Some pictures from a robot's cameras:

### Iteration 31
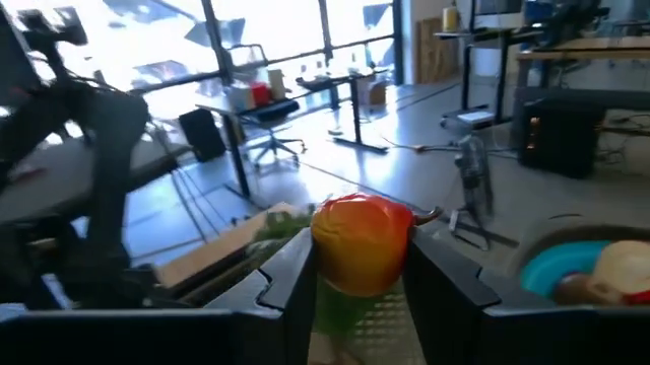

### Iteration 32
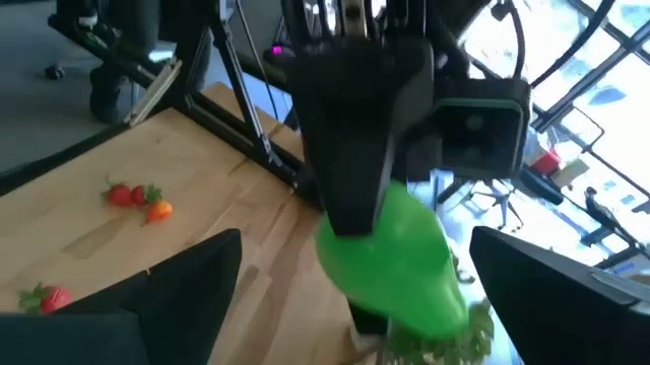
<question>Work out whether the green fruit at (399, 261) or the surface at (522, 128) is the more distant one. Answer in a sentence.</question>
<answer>The surface at (522, 128) is the farther one.</answer>
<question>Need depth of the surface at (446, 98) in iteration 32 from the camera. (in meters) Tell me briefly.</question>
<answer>Approximately 0.17 meters.</answer>
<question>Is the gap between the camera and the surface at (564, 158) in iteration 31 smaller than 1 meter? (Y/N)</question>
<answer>N.</answer>
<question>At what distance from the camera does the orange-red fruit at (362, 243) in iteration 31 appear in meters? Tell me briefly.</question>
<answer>Depth: 0.09 meters.</answer>
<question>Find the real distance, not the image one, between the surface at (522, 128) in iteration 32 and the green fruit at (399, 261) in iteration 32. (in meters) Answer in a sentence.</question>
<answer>I'd say 0.11 meters.</answer>
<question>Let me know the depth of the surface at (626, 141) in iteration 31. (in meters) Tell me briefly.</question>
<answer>About 2.41 meters.</answer>
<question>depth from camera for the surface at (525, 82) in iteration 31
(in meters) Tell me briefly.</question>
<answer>Roughly 2.73 meters.</answer>
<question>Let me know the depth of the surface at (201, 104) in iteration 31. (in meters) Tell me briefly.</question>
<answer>Approximately 2.58 meters.</answer>
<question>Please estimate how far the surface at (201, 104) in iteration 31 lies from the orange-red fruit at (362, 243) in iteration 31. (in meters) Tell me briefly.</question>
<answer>~2.76 meters</answer>
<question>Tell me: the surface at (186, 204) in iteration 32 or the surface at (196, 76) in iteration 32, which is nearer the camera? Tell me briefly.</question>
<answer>Going with the surface at (186, 204) in iteration 32.</answer>
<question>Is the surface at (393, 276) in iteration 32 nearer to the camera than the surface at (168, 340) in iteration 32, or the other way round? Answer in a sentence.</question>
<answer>I'd say the surface at (168, 340) in iteration 32.</answer>
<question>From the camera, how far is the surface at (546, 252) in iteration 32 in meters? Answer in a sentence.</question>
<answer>Its depth is about 0.08 meters.</answer>
